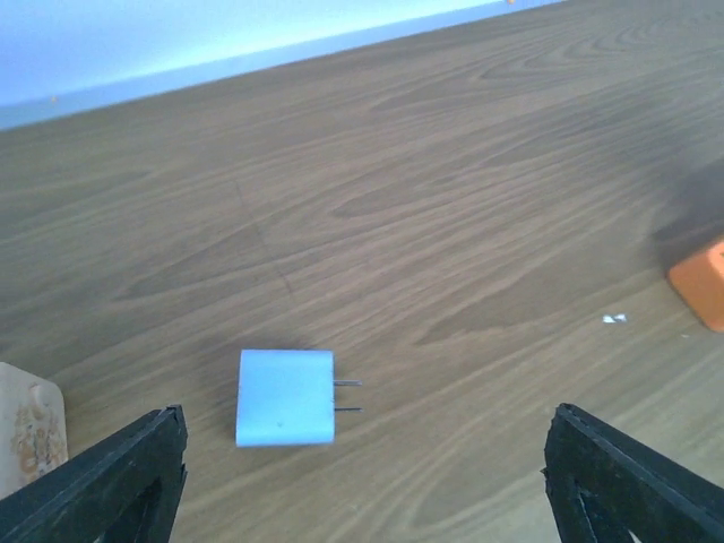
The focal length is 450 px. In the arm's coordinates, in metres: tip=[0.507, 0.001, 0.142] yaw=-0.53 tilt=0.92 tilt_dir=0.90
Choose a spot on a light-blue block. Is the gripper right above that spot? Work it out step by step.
Light-blue block: at (285, 407)
Going straight down, the gripper lands at: (315, 468)
Gap right in the picture ≈ -0.016 m
Gap up in the picture ≈ 0.023 m
Picture right, in the arm's axes = (cos(yaw), sin(yaw)) = (cos(-0.53), sin(-0.53)) = (0.863, -0.506)
Picture up, in the arm's axes = (-sin(yaw), cos(yaw)) = (0.506, 0.863)
Move = gap right × picture right + gap up × picture up = -0.016 × (0.863, -0.506) + 0.023 × (0.506, 0.863) = (-0.002, 0.028) m
Target = tip + move = (0.507, 0.001) + (-0.002, 0.028) = (0.505, 0.029) m
Distance to move = √((-0.002)² + 0.028²) = 0.028 m
Lined up (within 0.02 m)? 0.028 ≥ 0.02, so no
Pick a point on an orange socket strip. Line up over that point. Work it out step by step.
Orange socket strip: at (697, 277)
Going straight down, the gripper lands at: (315, 468)
Gap right in the picture ≈ 0.236 m
Gap up in the picture ≈ 0.108 m
Picture right, in the arm's axes = (cos(yaw), sin(yaw)) = (cos(-0.53), sin(-0.53)) = (0.863, -0.506)
Picture up, in the arm's axes = (-sin(yaw), cos(yaw)) = (0.506, 0.863)
Move = gap right × picture right + gap up × picture up = 0.236 × (0.863, -0.506) + 0.108 × (0.506, 0.863) = (0.258, -0.026) m
Target = tip + move = (0.507, 0.001) + (0.258, -0.026) = (0.765, -0.025) m
Distance to move = √(0.258² + (-0.026)²) = 0.259 m
Lined up before the move (within 0.02 m)? 0.259 ≥ 0.02, so no
